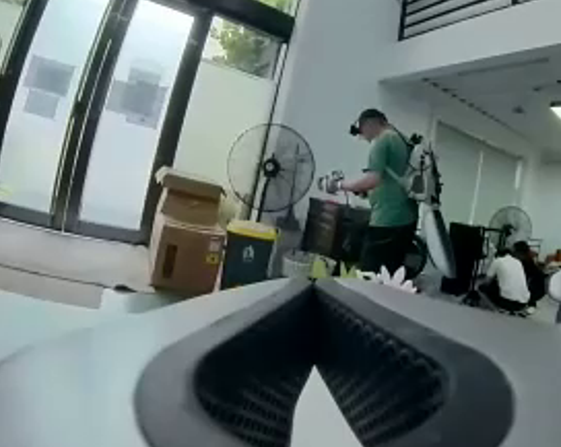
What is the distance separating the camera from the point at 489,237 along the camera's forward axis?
4549mm

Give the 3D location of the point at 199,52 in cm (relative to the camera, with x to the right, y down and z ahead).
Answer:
(-82.9, -160.7, 266.8)

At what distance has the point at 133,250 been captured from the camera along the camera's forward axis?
2774mm

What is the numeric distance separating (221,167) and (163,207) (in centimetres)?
82.1

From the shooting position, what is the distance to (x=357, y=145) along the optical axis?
10.885ft

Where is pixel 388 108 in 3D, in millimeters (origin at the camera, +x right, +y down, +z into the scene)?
(1301, -1341, 3398)

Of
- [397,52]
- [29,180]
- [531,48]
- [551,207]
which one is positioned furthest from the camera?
[551,207]

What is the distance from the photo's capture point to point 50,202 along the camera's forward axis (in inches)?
98.62

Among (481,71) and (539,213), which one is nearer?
(481,71)

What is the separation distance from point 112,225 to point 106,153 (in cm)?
65.5

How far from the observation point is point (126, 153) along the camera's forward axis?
8.785 ft

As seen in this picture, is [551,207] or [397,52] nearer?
[397,52]

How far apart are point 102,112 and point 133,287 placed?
1.54 meters

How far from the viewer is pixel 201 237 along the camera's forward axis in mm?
2304

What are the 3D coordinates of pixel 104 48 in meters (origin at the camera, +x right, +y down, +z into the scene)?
(-1.641, -1.466, 2.325)

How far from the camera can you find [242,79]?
2925 millimetres

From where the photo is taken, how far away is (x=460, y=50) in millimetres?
2314

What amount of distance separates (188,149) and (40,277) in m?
1.65

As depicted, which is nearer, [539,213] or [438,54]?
[438,54]

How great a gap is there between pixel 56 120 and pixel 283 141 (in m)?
2.10

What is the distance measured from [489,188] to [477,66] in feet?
11.24

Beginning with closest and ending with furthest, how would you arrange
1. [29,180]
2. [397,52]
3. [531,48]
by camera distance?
[531,48], [29,180], [397,52]

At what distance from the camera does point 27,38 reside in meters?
2.02
